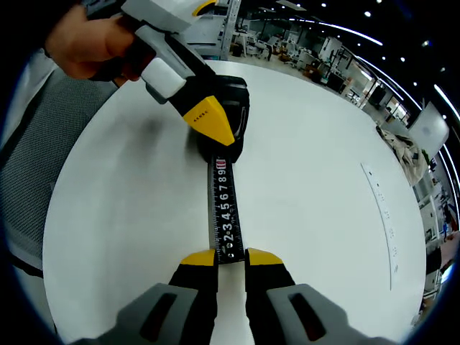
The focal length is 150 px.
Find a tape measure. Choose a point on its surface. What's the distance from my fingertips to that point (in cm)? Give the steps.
Where the fingertips would meet: pixel (237, 247), depth ≈ 12.5 cm
Tape measure: pixel (224, 208), depth ≈ 13.2 cm
Ahead = object depth - fingertip depth = 13.2 - 12.5 = 0.7 cm
Right of the fingertips ≈ -1.1 cm
Down from the fingertips ≈ -3.4 cm
Total distance = √(ahead² + right² + down²) = √(0.7² + (-1.1)² + (-3.4)²) = 3.6 cm
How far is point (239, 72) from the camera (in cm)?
37.6
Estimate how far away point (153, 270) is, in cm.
10.5
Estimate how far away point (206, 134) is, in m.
0.123
